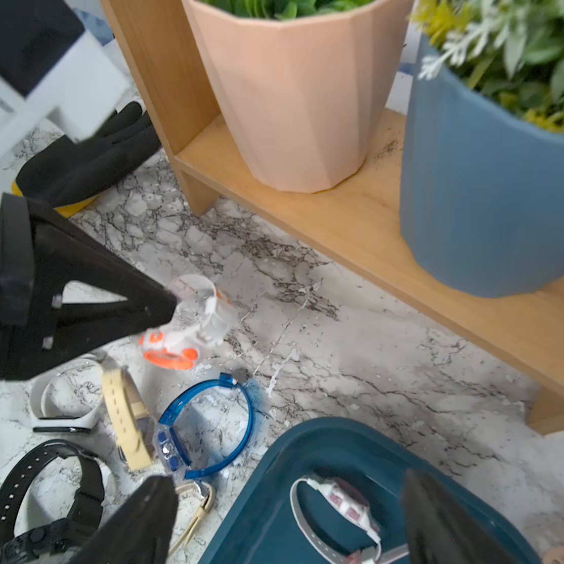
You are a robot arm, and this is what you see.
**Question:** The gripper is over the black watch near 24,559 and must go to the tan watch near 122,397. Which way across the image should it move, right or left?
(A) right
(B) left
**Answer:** (A)

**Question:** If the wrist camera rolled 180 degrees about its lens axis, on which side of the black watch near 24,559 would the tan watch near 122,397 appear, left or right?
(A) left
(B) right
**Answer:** (A)

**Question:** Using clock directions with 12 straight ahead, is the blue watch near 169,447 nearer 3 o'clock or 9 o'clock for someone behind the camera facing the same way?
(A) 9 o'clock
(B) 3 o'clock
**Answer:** (A)

